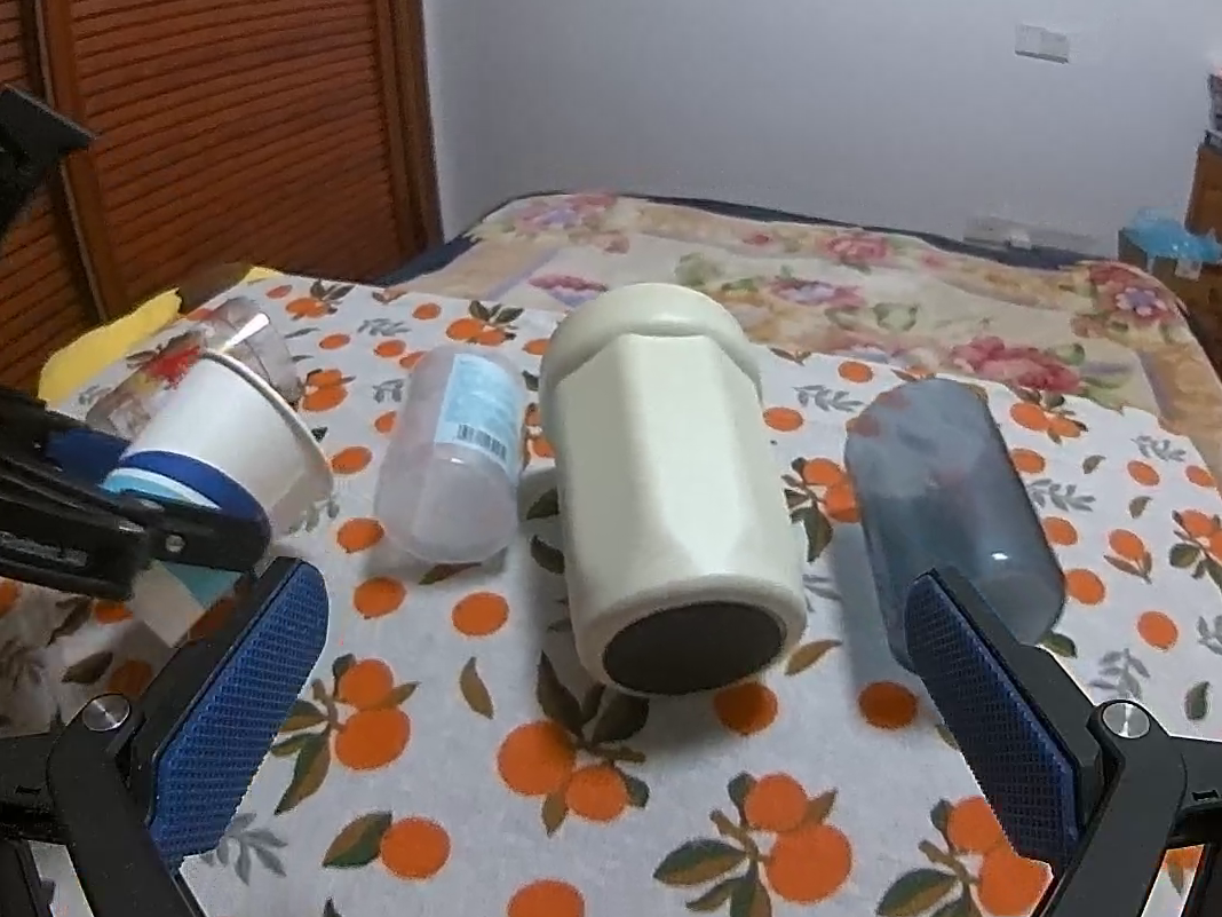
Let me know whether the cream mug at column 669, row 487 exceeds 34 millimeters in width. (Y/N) Y
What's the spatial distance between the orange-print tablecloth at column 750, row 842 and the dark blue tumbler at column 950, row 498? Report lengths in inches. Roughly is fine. 5 inches
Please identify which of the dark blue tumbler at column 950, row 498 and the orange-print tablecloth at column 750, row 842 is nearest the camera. The orange-print tablecloth
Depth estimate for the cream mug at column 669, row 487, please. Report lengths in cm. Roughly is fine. 20 centimeters
